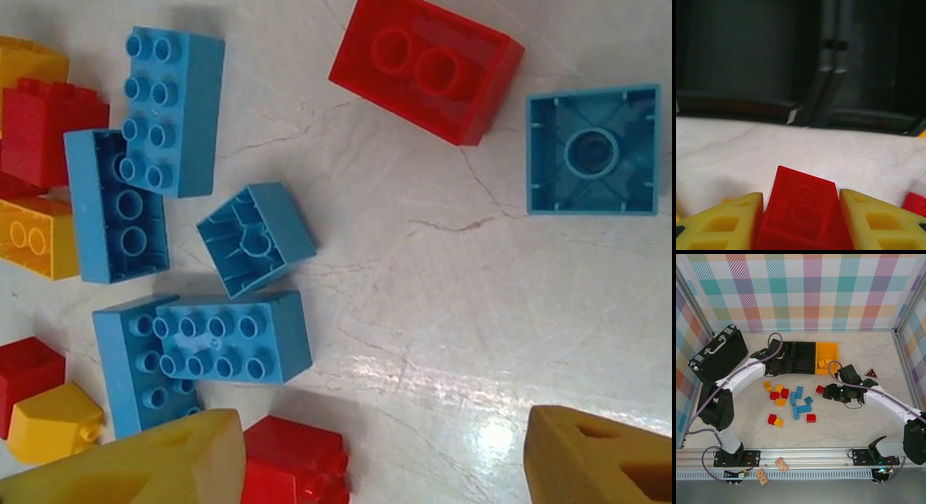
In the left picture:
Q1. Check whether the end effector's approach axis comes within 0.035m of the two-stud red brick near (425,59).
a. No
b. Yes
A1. a

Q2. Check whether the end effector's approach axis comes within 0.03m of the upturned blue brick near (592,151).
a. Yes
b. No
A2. b

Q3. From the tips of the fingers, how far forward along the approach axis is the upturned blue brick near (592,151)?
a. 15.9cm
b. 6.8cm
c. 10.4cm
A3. b

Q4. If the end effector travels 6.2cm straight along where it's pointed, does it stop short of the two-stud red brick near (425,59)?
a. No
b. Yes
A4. b

